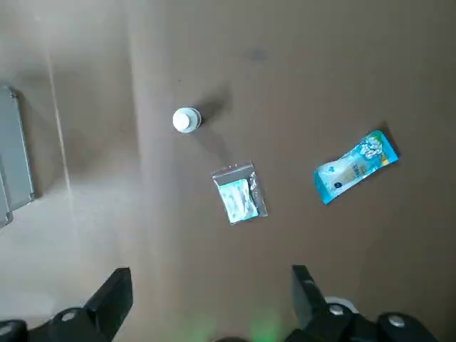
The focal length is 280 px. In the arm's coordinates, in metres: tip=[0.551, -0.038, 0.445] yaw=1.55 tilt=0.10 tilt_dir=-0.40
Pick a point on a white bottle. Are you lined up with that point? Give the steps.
White bottle: at (186, 120)
Going straight down, the gripper lands at: (233, 154)
Offset right in the picture: about -0.079 m
Offset up in the picture: about 0.074 m
Picture right, in the arm's axes = (cos(yaw), sin(yaw)) = (cos(1.55), sin(1.55)) = (0.021, 1.000)
Picture up, in the arm's axes = (-sin(yaw), cos(yaw)) = (-1.000, 0.021)
Move = offset right * picture right + offset up * picture up = -0.079 * (0.021, 1.000) + 0.074 * (-1.000, 0.021) = (-0.076, -0.077) m
New position = tip + move = (0.551, -0.038) + (-0.076, -0.077) = (0.475, -0.115) m
Length of the move = sqrt((-0.076)^2 + (-0.077)^2) = 0.108 m
Lined up (within 0.02 m)? 0.108 >= 0.02, so no
